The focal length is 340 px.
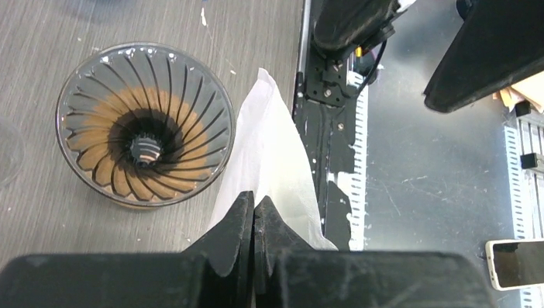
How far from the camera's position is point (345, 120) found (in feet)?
1.729

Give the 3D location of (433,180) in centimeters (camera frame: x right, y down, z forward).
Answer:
(27.2, 4.5, 57.4)

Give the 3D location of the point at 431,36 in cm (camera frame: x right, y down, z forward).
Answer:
(30.8, -22.7, 66.2)

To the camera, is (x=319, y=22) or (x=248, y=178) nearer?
(x=319, y=22)

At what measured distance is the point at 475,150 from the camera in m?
0.636

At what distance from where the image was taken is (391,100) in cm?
58.0

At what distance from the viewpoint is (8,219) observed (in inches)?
12.75

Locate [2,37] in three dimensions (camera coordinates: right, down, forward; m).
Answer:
(-0.302, -0.130, 0.360)

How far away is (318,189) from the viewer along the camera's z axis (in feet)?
1.576

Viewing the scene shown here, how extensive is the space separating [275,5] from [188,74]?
0.347m

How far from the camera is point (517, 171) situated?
671 mm

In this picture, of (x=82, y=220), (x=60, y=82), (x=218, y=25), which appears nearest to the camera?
(x=82, y=220)

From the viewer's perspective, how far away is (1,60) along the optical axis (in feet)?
1.163

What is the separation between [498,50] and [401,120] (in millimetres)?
469

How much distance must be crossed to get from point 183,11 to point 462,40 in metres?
0.406

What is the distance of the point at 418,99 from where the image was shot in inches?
23.85

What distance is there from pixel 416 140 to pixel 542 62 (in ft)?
1.599

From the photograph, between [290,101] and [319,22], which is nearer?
[319,22]

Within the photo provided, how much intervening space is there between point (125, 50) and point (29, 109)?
0.720 ft

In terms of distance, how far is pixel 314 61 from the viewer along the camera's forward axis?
1.710 ft

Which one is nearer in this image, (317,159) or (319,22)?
(319,22)

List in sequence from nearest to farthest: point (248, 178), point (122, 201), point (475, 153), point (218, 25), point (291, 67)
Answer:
1. point (248, 178)
2. point (122, 201)
3. point (218, 25)
4. point (291, 67)
5. point (475, 153)

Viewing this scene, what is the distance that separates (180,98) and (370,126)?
370 millimetres
